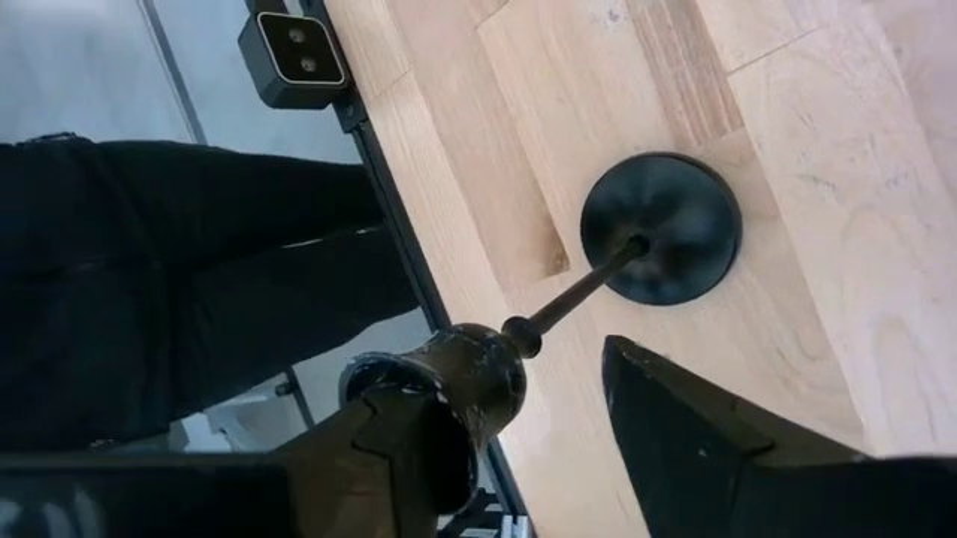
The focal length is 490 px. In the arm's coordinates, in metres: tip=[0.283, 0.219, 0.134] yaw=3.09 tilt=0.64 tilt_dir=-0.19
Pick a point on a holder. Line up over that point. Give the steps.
Holder: pixel (660, 229)
Spot straight below the gripper: (680, 253)
Error right in the picture: about -0.010 m
Error up in the picture: about 0.010 m
Picture right, in the arm's axes = (cos(yaw), sin(yaw)) = (cos(3.09), sin(3.09)) = (-0.999, 0.052)
Picture up, in the arm's axes = (-sin(yaw), cos(yaw)) = (-0.052, -0.999)
Move = error right * picture right + error up * picture up = -0.010 * (-0.999, 0.052) + 0.010 * (-0.052, -0.999) = (0.009, -0.011) m
Goal = tip + move = (0.283, 0.219) + (0.009, -0.011) = (0.292, 0.208) m
Distance to move = sqrt(0.009^2 + (-0.011)^2) = 0.014 m
Already lined up (within 0.02 m)? 0.014 < 0.02, so yes
